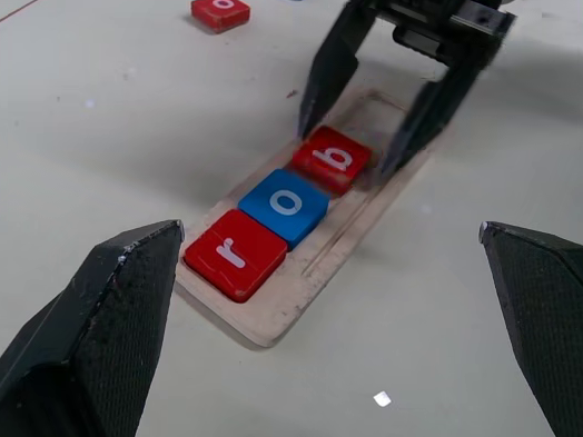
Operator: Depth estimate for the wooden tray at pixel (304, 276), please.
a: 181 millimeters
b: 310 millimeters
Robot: a
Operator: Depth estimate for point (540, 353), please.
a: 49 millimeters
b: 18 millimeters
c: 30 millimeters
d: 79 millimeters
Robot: d
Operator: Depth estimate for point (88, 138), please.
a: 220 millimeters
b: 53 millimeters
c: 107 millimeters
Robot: a
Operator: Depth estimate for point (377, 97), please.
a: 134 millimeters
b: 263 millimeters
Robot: b
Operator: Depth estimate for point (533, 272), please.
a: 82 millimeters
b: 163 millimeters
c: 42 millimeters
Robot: a
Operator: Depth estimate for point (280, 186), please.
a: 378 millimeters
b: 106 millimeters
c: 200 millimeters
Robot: c
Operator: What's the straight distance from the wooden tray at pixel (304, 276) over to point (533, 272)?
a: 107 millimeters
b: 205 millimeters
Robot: a
